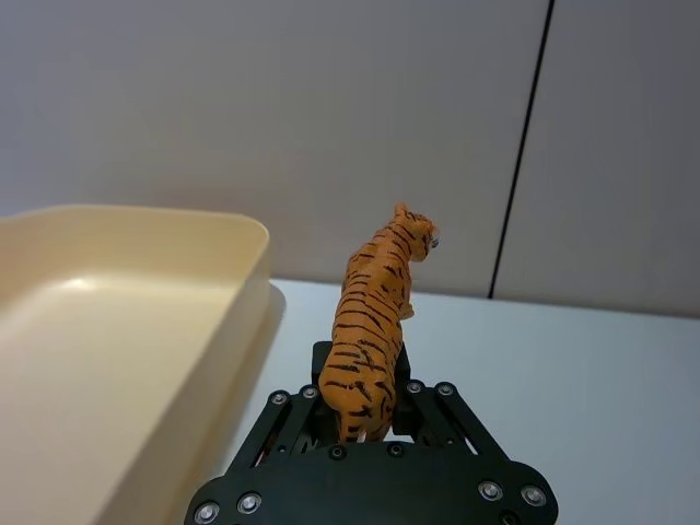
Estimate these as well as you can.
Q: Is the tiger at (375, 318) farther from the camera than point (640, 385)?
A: no
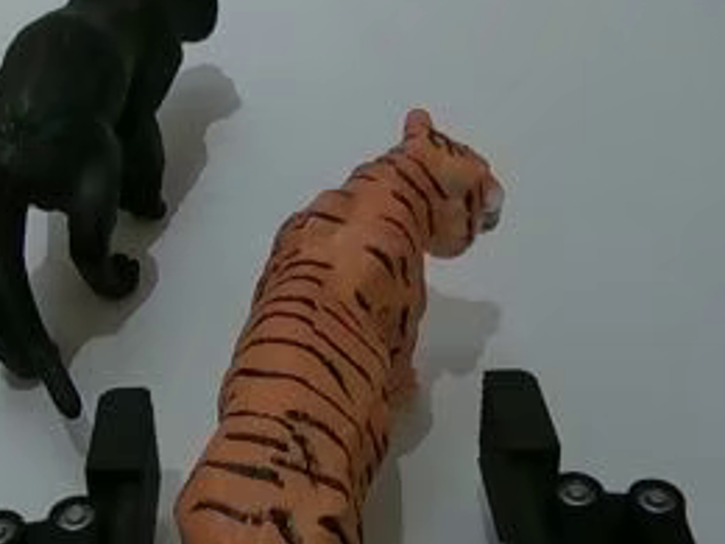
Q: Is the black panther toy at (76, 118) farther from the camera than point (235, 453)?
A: yes
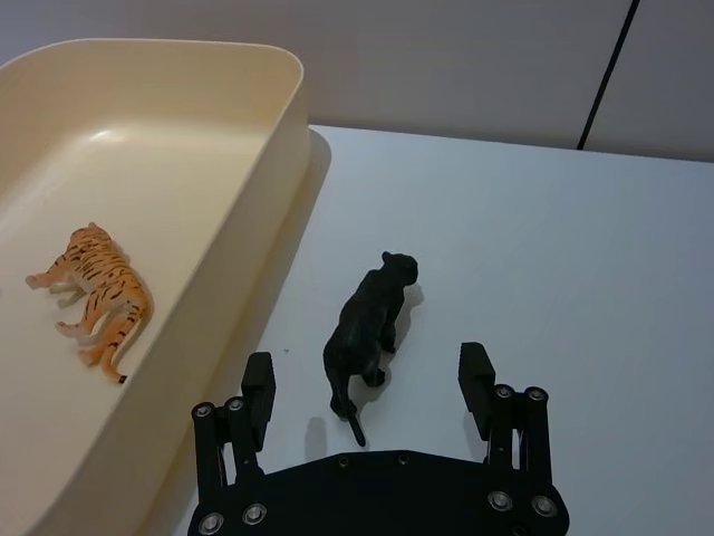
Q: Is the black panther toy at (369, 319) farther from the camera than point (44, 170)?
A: no
